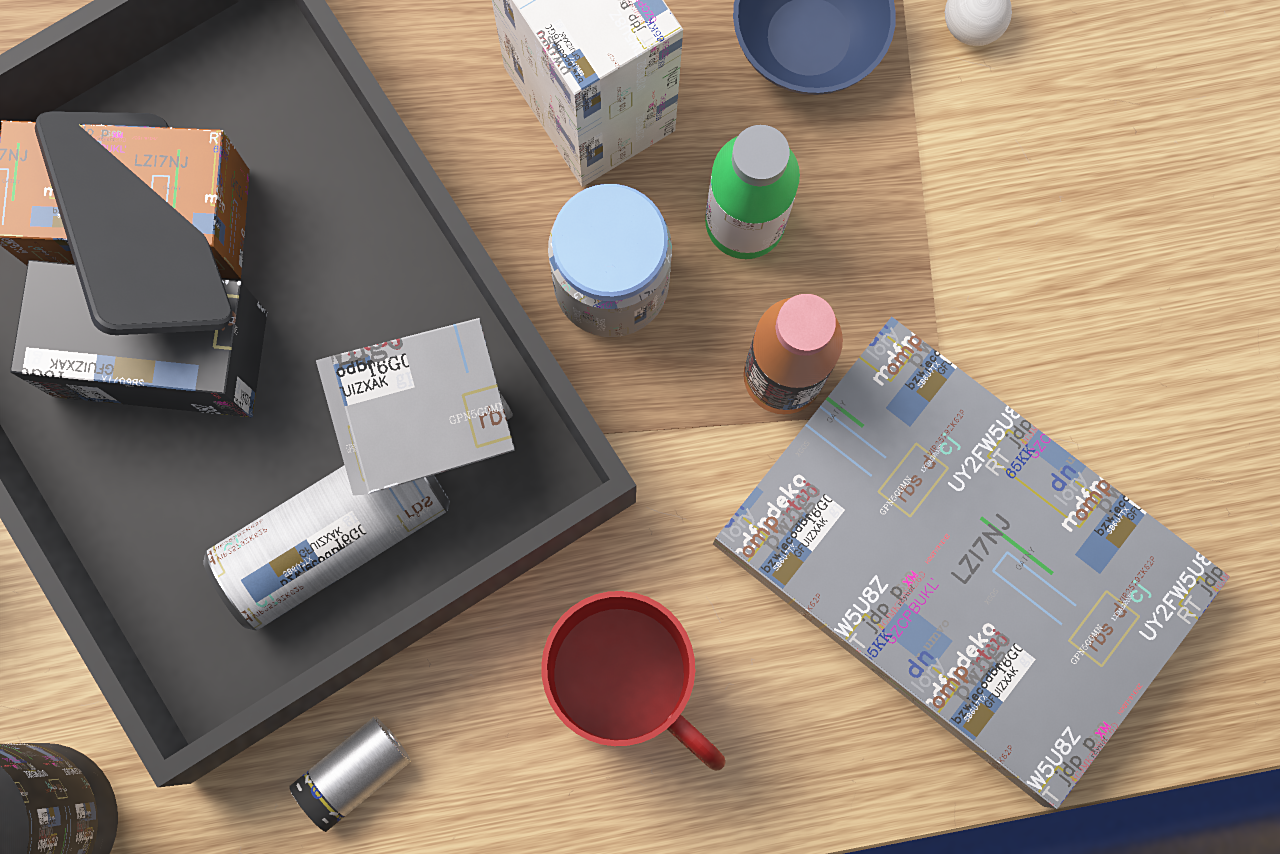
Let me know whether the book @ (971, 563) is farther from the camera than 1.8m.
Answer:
Nope.
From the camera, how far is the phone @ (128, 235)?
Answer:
That's 0.979m.
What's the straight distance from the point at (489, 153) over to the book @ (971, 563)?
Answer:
Best guess: 0.376m.
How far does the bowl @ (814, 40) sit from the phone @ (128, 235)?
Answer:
About 0.423m, straight-line.
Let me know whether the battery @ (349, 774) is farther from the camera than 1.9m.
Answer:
Nope.
